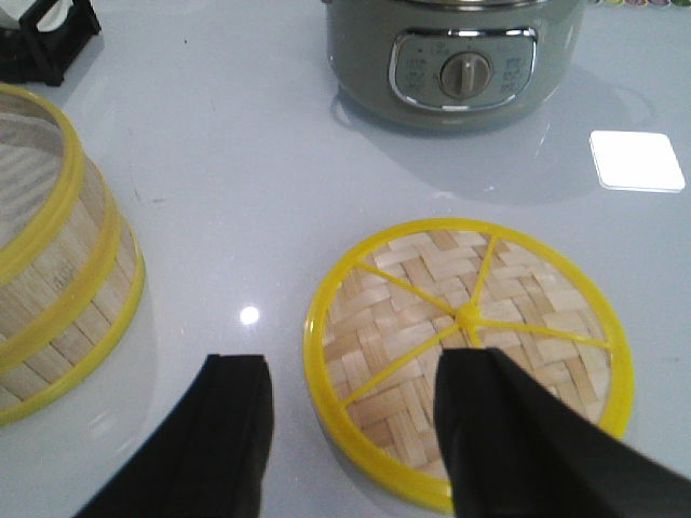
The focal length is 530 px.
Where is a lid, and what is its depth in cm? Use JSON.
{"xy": [428, 286], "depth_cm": 37.4}
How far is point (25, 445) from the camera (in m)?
0.35
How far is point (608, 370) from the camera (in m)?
0.35
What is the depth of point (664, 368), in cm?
37.0
